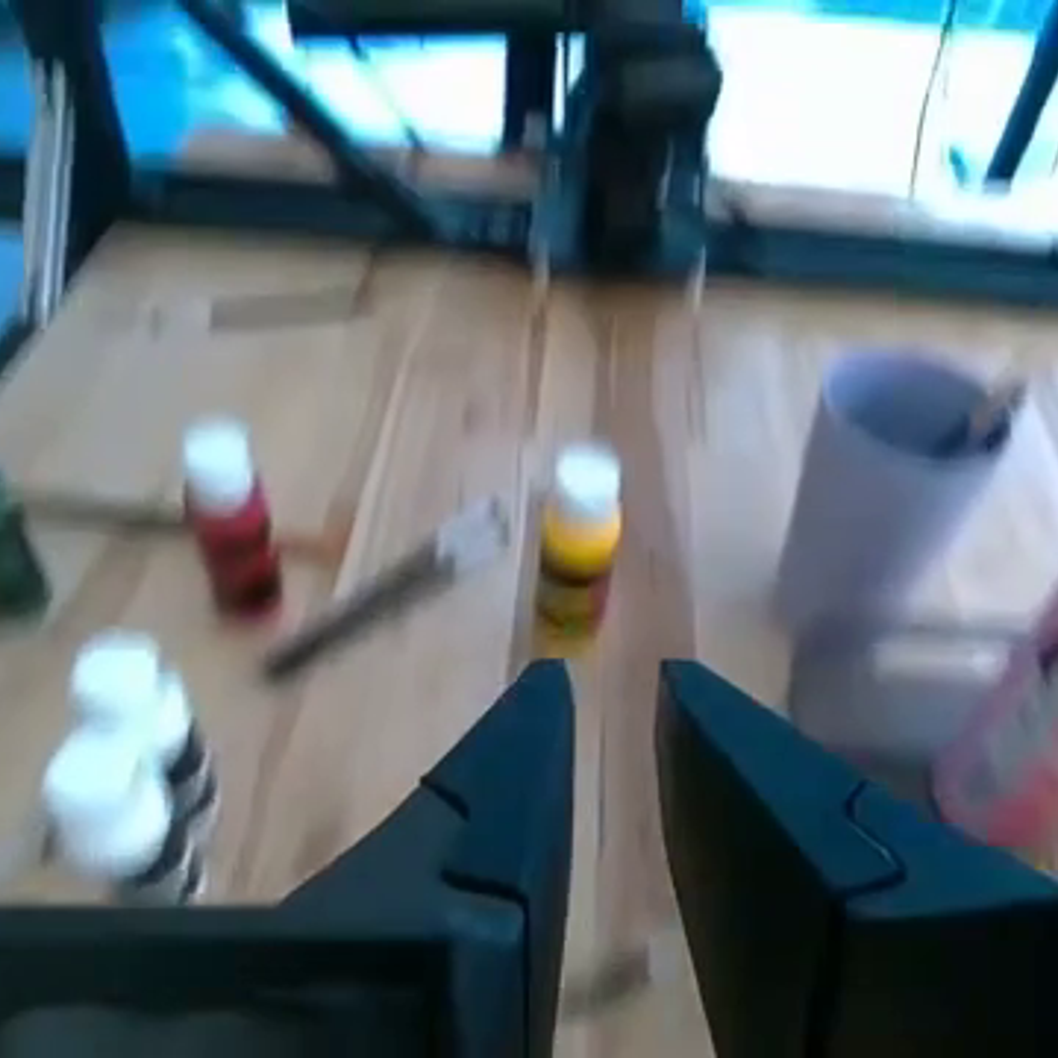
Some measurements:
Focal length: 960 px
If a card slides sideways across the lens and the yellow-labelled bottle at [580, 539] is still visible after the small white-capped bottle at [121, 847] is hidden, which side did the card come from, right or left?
Left.
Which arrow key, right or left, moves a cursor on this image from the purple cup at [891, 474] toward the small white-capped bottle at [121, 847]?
Left.
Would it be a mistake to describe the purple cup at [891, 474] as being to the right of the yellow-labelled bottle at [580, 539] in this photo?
No.
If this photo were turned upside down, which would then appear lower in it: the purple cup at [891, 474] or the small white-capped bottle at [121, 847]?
The purple cup.
